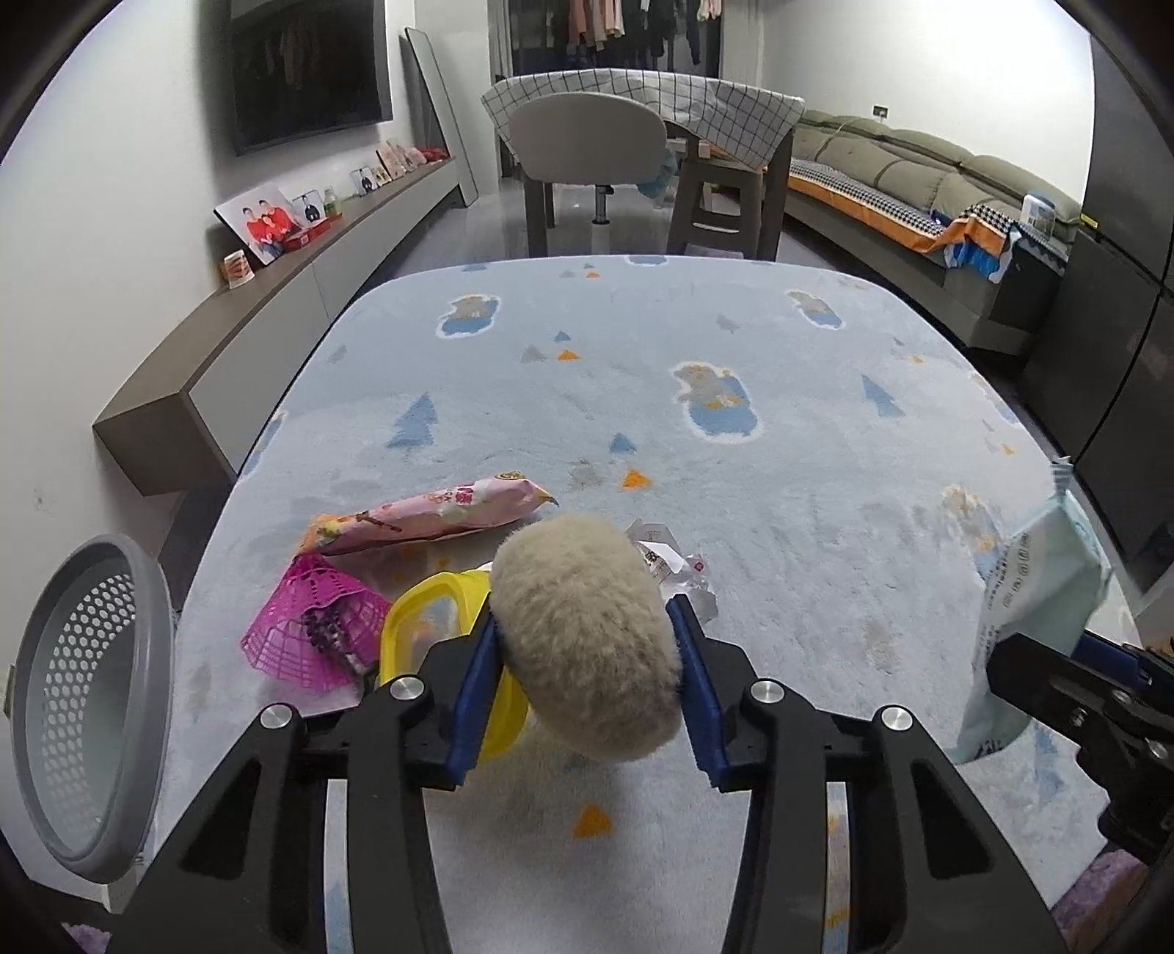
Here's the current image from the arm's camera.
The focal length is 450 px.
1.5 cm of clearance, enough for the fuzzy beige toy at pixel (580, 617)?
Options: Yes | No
No
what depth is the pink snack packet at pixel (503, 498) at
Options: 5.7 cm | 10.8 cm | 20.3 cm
20.3 cm
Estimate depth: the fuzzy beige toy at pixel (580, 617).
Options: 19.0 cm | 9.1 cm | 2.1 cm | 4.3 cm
9.1 cm
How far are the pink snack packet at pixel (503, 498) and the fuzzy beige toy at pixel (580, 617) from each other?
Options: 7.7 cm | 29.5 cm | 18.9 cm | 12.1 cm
12.1 cm
